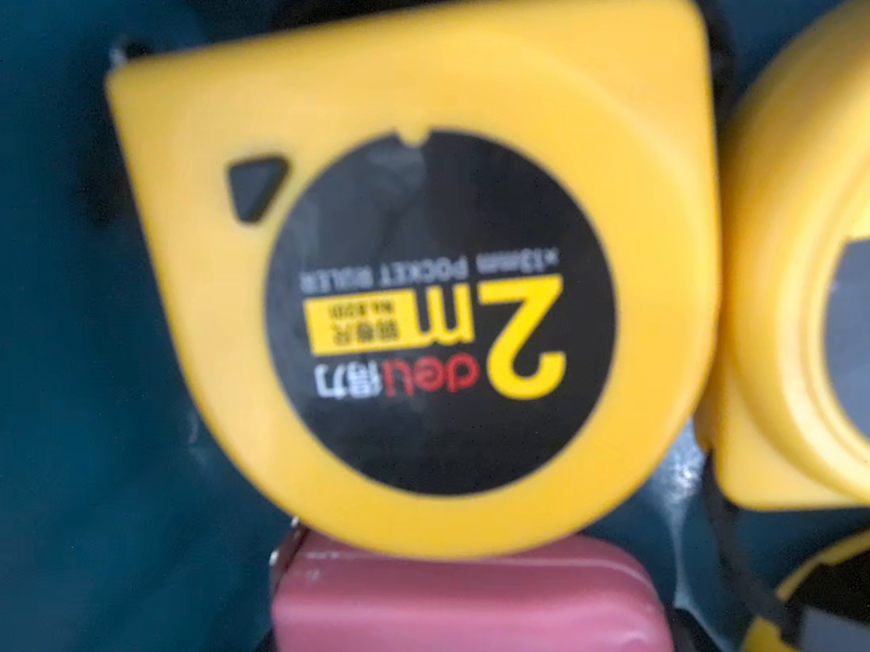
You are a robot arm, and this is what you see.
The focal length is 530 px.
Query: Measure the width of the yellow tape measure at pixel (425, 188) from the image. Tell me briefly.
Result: 5.4 centimeters, roughly.
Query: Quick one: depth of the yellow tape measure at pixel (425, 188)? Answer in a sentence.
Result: The yellow tape measure at pixel (425, 188) sits about 5.0 centimeters away.
